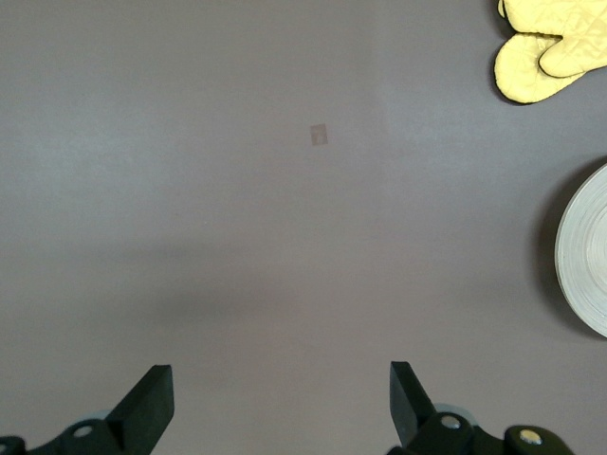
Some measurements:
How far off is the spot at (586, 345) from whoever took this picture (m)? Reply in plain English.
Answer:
The spot at (586, 345) appears at a camera distance of 0.580 meters.
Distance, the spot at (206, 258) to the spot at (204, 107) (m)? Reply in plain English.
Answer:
Taking depth into account, the spot at (206, 258) and the spot at (204, 107) are 0.231 meters apart.
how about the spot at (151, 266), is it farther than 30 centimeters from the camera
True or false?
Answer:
true
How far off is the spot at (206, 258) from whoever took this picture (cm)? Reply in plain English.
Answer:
Seen from the camera, the spot at (206, 258) lies at a depth of 58.0 centimeters.
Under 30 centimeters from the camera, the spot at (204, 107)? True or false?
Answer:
false
